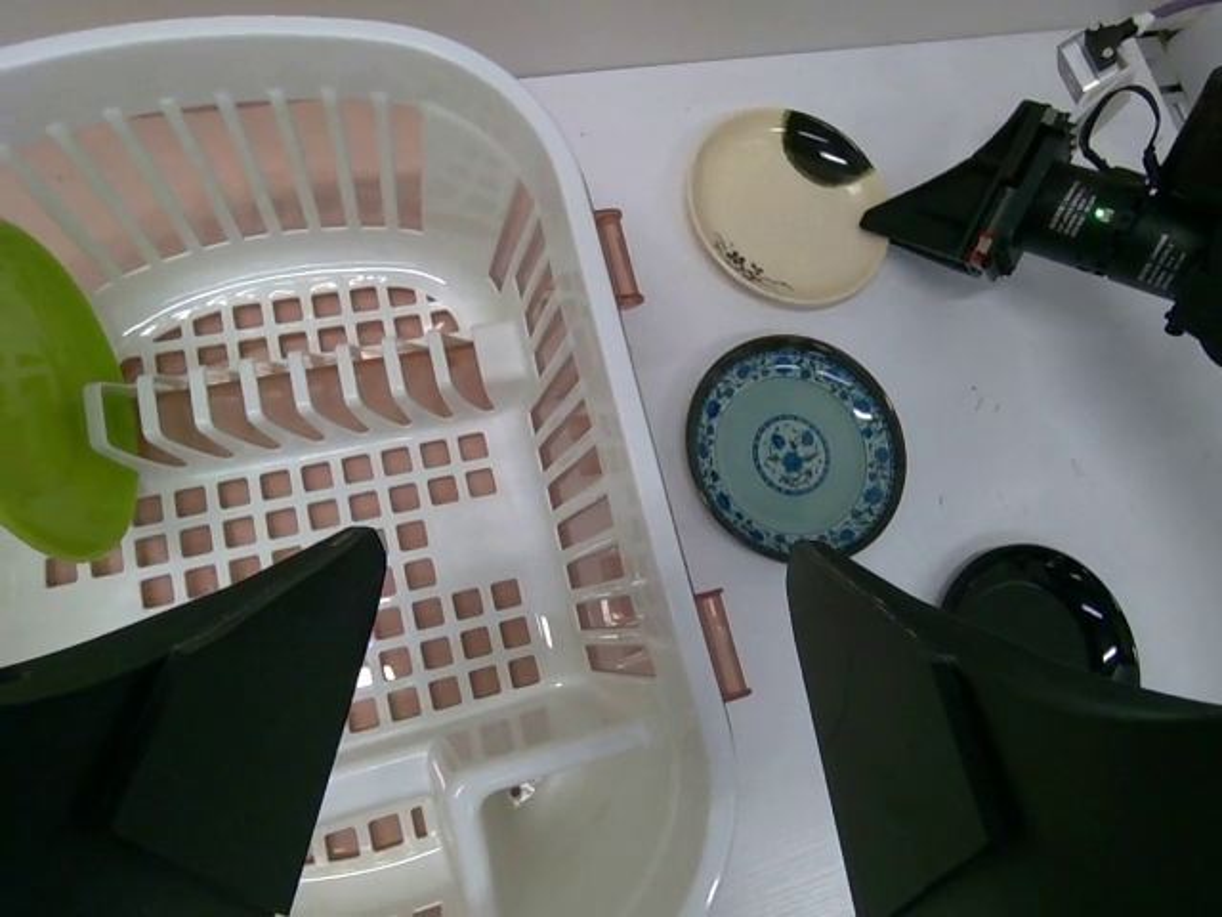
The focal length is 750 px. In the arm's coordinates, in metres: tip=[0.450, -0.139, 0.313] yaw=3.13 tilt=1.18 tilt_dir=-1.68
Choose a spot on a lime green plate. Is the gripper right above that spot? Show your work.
Lime green plate: at (48, 409)
Going straight down, the gripper lands at: (490, 633)
Offset right in the image ≈ -0.205 m
Offset up in the image ≈ 0.089 m
Image right, in the arm's axes = (cos(yaw), sin(yaw)) = (cos(3.13), sin(3.13)) = (-1.000, 0.012)
Image up, in the arm's axes = (-sin(yaw), cos(yaw)) = (-0.012, -1.000)
Move = offset right * image right + offset up * image up = -0.205 * (-1.000, 0.012) + 0.089 * (-0.012, -1.000) = (0.204, -0.091) m
New position = tip + move = (0.450, -0.139) + (0.204, -0.091) = (0.654, -0.230) m
Distance to move = sqrt(0.204^2 + (-0.091)^2) = 0.223 m
Lined up (within 0.02 m)? 0.223 >= 0.02, so no
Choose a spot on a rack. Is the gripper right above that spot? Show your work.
Rack: at (631, 497)
Going straight down, the gripper lands at: (490, 633)
Offset right in the image ≈ 0.043 m
Offset up in the image ≈ 0.046 m
Image right, in the arm's axes = (cos(yaw), sin(yaw)) = (cos(3.13), sin(3.13)) = (-1.000, 0.012)
Image up, in the arm's axes = (-sin(yaw), cos(yaw)) = (-0.012, -1.000)
Move = offset right * image right + offset up * image up = 0.043 * (-1.000, 0.012) + 0.046 * (-0.012, -1.000) = (-0.044, -0.045) m
New position = tip + move = (0.450, -0.139) + (-0.044, -0.045) = (0.406, -0.184) m
Distance to move = sqrt((-0.044)^2 + (-0.045)^2) = 0.063 m
Lined up (within 0.02 m)? 0.063 >= 0.02, so no
